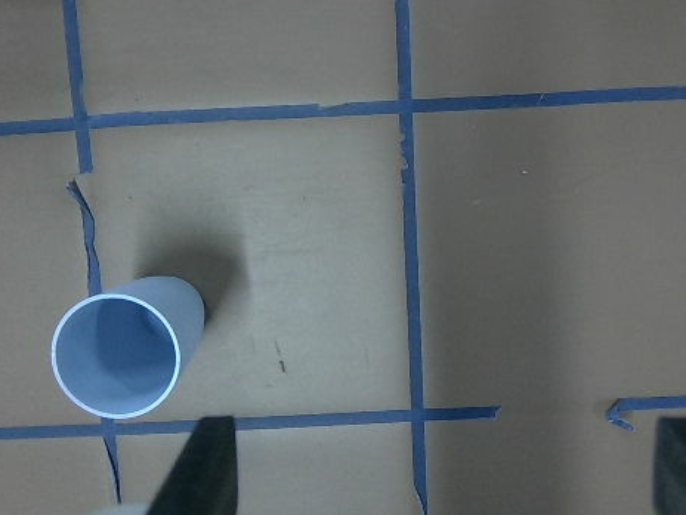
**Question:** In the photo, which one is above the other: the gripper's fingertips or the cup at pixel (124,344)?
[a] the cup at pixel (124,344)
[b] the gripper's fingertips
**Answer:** [a] the cup at pixel (124,344)

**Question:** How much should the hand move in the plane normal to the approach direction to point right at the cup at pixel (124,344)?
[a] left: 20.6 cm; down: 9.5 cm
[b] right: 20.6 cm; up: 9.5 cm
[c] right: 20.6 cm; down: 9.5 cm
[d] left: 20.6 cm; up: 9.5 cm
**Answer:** [a] left: 20.6 cm; down: 9.5 cm

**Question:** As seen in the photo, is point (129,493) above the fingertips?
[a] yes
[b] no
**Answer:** [b] no

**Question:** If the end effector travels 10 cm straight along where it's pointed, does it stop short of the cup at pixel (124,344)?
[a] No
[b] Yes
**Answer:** [b] Yes

